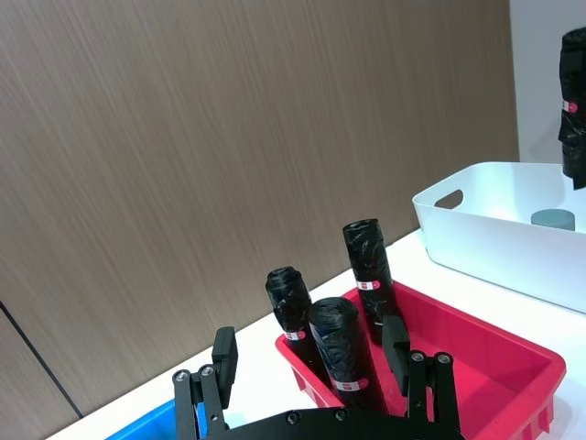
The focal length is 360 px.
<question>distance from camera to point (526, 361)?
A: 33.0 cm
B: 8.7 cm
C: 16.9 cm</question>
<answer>A</answer>
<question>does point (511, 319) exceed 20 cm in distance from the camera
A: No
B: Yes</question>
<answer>B</answer>
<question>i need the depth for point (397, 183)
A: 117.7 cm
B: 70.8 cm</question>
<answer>B</answer>
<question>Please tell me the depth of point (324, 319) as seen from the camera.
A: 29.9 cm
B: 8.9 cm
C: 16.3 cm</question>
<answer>A</answer>
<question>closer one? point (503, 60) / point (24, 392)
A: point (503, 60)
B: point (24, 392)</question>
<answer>B</answer>
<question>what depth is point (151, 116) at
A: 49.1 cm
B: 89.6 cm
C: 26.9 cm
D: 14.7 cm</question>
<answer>A</answer>
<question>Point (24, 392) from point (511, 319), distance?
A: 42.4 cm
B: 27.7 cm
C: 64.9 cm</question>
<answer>C</answer>
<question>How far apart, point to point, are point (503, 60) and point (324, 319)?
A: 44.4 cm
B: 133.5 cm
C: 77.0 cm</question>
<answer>C</answer>
